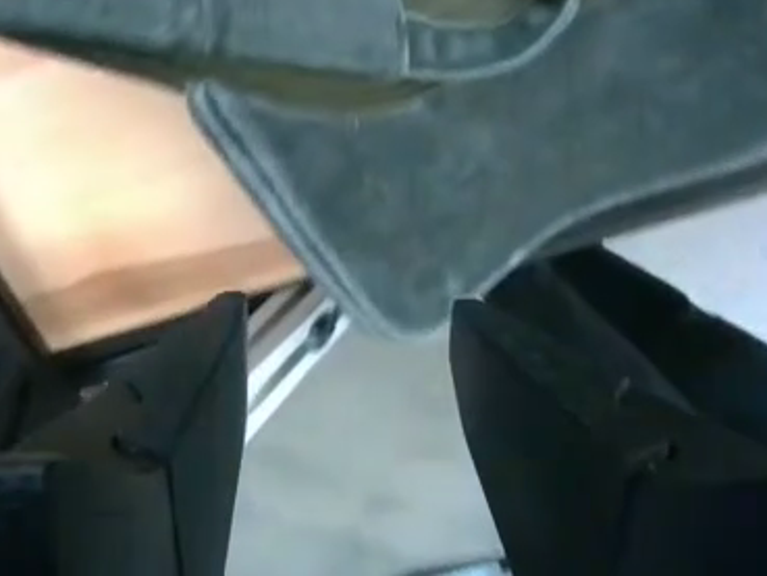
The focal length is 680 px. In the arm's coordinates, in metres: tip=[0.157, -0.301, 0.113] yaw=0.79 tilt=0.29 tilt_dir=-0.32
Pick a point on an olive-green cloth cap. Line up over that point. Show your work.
Olive-green cloth cap: pixel (499, 100)
Going straight down, the gripper lands at: (327, 215)
Error right in the picture: about 0.049 m
Error up in the picture: about 0.005 m
Picture right, in the arm's axes = (cos(yaw), sin(yaw)) = (cos(0.79), sin(0.79)) = (0.704, 0.710)
Picture up, in the arm's axes = (-sin(yaw), cos(yaw)) = (-0.710, 0.704)
Move = error right * picture right + error up * picture up = 0.049 * (0.704, 0.710) + 0.005 * (-0.710, 0.704) = (0.031, 0.038) m
Goal = tip + move = (0.157, -0.301) + (0.031, 0.038) = (0.188, -0.263) m
Distance to move = sqrt(0.031^2 + 0.038^2) = 0.049 m
Lined up before moving (within 0.02 m)? 0.049 >= 0.02, so no
